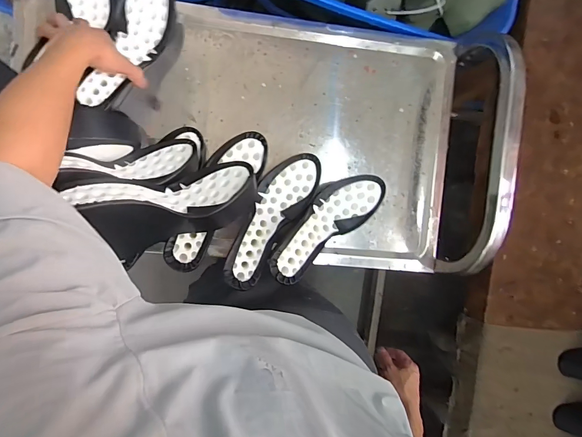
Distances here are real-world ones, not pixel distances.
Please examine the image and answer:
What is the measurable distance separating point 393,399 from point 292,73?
0.543 m

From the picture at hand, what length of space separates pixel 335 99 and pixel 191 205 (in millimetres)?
348

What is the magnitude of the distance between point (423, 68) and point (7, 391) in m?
0.762

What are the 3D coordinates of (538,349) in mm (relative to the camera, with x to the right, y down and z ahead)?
(503, 267, 781)

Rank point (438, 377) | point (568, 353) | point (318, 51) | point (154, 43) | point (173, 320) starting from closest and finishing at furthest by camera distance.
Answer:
1. point (173, 320)
2. point (154, 43)
3. point (318, 51)
4. point (568, 353)
5. point (438, 377)

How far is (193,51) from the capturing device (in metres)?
0.650

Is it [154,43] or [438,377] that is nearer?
[154,43]

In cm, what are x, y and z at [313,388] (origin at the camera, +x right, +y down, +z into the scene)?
(2.0, 15.6, 34.1)

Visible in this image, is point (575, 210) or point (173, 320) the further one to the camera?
point (575, 210)

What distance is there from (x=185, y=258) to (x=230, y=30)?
16.34 inches

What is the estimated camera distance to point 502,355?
2.575 feet

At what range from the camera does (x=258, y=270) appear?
566 millimetres

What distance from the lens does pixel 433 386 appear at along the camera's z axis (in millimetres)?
1480

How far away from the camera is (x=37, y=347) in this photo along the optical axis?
0.200m

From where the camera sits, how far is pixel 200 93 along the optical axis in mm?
656

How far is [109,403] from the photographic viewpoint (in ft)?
0.661

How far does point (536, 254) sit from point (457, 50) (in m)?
0.437

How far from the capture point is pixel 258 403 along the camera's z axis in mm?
268

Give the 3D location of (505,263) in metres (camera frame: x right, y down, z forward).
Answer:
(0.443, 0.093, 0.792)

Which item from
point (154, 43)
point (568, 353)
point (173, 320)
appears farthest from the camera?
point (568, 353)

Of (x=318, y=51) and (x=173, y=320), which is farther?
(x=318, y=51)

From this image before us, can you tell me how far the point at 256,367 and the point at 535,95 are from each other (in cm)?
82.4

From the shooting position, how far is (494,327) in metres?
0.780
